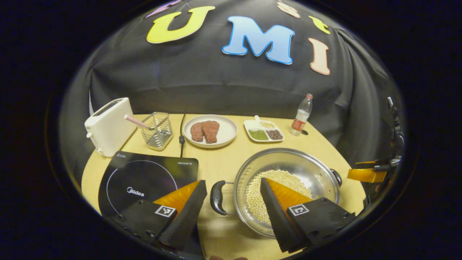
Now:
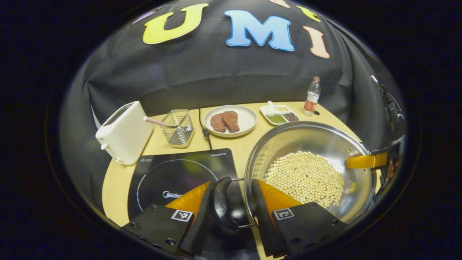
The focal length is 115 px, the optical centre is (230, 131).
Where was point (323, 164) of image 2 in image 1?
[296, 182]
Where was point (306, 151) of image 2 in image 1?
[284, 170]
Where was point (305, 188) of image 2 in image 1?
hidden
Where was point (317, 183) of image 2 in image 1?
hidden
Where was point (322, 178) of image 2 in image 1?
hidden
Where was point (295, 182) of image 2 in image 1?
hidden
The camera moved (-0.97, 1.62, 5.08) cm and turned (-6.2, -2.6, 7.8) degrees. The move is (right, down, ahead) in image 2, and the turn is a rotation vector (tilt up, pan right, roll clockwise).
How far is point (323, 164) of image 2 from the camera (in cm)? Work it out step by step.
In image 1: (296, 182)
Lens distortion: too large to triangulate
Depth by eye ≈ 18.9 cm
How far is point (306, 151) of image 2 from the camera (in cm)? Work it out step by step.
In image 1: (284, 170)
Lens distortion: too large to triangulate
Depth by eye ≈ 22.3 cm
